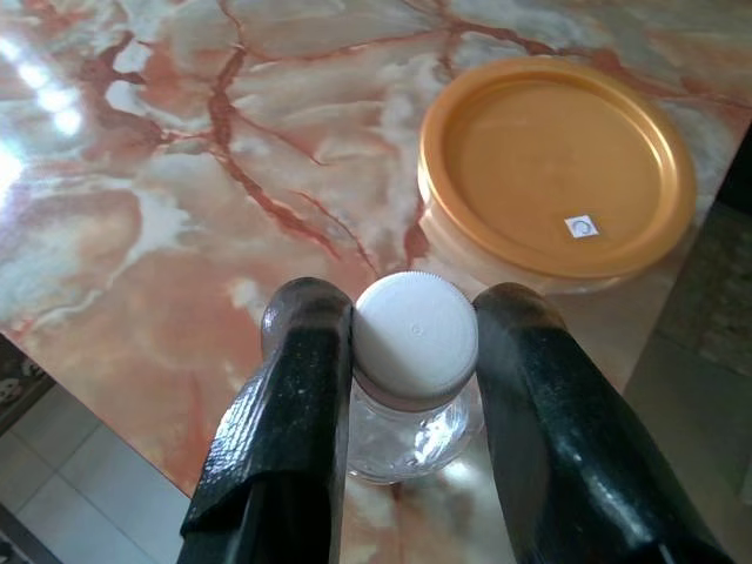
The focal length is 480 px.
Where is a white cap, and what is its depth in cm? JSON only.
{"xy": [414, 322], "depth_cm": 9.6}
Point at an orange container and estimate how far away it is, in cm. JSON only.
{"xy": [557, 179], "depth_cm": 22.1}
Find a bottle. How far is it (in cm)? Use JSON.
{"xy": [416, 411], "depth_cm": 10.0}
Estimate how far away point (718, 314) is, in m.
1.036
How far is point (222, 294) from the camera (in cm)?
24.1
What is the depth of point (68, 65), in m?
0.308
